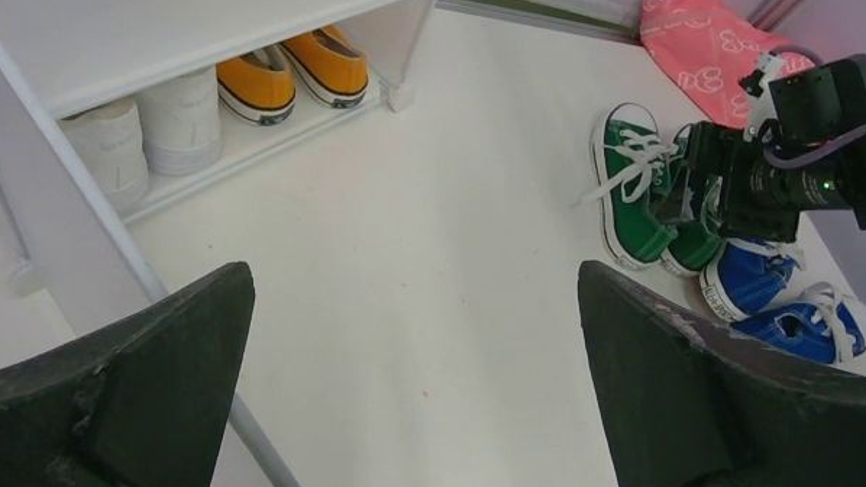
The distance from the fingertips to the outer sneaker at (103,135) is 34 centimeters.
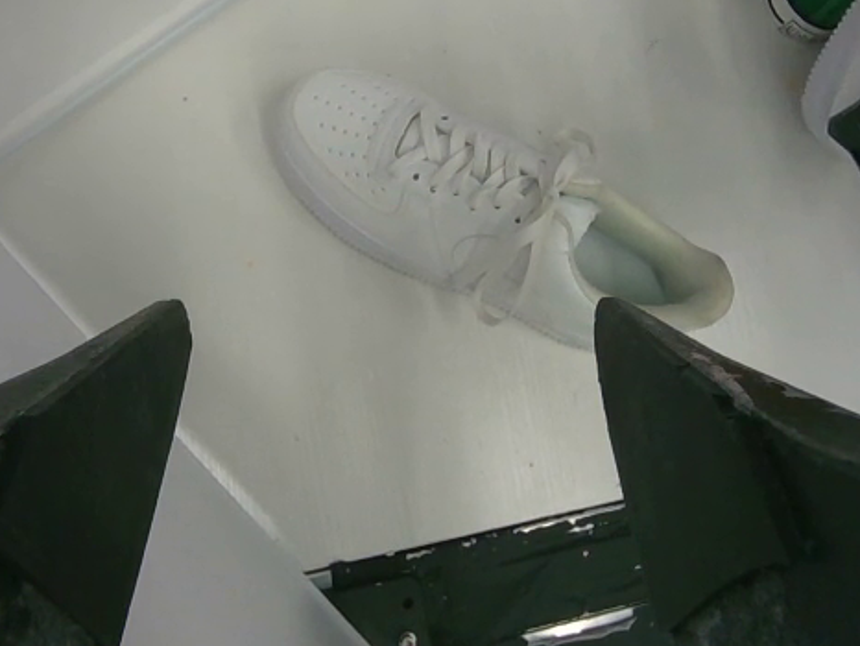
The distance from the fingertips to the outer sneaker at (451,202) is 27 centimeters.
